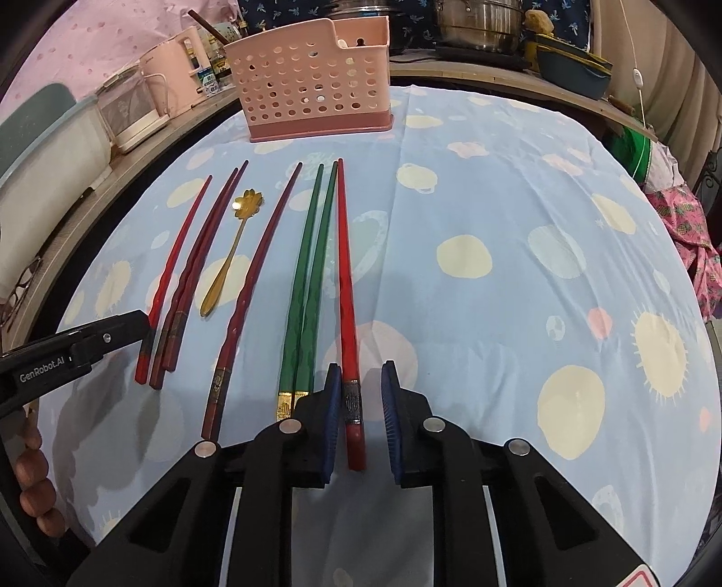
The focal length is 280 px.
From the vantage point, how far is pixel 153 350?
5.75 inches

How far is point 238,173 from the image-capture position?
0.822 feet

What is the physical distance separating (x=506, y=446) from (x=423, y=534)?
59mm

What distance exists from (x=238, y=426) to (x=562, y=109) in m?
0.83

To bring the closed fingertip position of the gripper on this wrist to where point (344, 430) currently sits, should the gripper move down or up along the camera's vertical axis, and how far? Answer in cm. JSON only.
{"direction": "down", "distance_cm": 1.9}

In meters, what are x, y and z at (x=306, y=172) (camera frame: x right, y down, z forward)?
(-0.051, -0.119, 0.232)

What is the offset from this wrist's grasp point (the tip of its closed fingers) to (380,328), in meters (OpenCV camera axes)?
(0.007, -0.024, 0.009)

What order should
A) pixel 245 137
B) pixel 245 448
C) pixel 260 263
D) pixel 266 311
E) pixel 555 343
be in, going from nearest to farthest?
pixel 245 448
pixel 555 343
pixel 266 311
pixel 260 263
pixel 245 137

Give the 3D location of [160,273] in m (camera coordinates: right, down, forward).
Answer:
(-0.168, -0.025, 0.187)

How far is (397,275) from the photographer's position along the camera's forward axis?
0.508ft

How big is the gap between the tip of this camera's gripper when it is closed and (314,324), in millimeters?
39

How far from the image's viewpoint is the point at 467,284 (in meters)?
0.15

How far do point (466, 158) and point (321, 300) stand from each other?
0.19 m

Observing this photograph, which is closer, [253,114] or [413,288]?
[413,288]

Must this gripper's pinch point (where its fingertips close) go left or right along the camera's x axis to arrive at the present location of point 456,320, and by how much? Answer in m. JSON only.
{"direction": "right", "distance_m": 0.046}

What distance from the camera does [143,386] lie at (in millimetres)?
133

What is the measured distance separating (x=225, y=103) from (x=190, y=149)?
20.0cm

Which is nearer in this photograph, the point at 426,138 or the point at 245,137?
the point at 426,138

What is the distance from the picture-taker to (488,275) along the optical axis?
0.15 metres

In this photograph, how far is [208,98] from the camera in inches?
19.94

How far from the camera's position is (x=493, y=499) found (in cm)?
6.1

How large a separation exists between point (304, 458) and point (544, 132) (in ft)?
1.41

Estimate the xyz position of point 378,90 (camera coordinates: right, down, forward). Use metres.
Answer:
(0.016, -0.230, 0.237)

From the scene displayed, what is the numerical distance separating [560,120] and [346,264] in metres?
0.48

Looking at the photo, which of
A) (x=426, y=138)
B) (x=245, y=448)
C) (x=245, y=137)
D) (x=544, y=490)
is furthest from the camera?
(x=245, y=137)

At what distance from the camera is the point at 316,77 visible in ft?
0.74

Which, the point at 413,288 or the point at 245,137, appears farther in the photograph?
the point at 245,137
